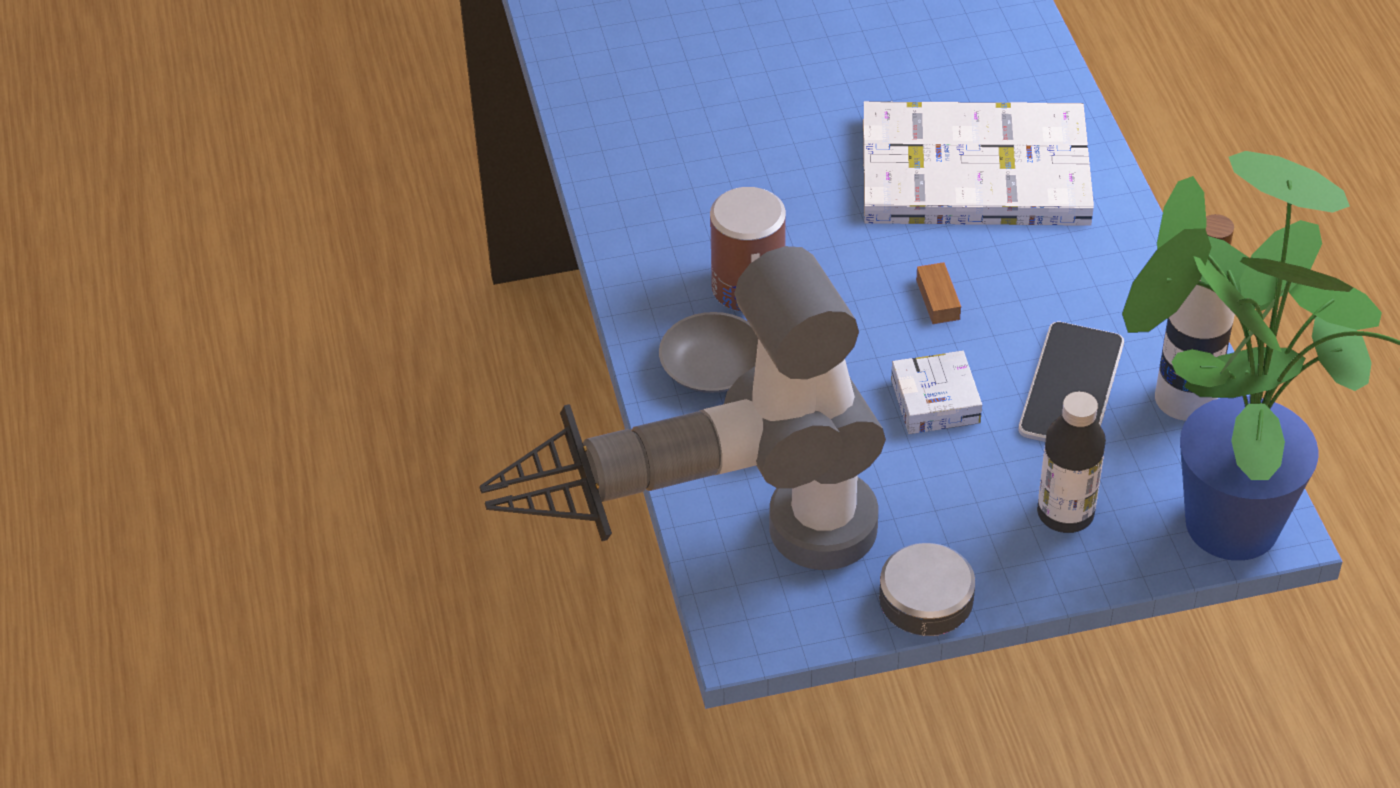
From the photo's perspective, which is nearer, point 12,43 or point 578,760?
point 578,760

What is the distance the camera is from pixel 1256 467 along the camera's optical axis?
2.09 metres

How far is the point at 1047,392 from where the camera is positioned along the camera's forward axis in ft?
8.07

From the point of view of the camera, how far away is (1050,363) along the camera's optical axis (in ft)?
8.15

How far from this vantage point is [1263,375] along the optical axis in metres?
2.20

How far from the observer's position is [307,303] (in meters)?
3.79

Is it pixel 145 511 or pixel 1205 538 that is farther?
pixel 145 511

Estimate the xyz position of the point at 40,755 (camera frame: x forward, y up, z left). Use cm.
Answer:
(326.0, -46.3, 84.4)

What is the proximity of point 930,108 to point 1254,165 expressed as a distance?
64.3cm

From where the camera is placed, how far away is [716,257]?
2511 mm

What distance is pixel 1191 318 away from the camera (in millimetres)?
2343

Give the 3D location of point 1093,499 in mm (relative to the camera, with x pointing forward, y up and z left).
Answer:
(2331, -97, -360)

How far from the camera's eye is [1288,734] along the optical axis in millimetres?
3244

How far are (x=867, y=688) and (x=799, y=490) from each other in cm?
106.3

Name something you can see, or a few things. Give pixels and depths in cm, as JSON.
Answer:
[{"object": "can", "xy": [742, 236], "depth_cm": 246.9}]

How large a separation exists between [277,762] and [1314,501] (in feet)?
4.73

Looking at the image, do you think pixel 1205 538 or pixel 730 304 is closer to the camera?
pixel 1205 538

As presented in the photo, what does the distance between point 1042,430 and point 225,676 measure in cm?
135.7
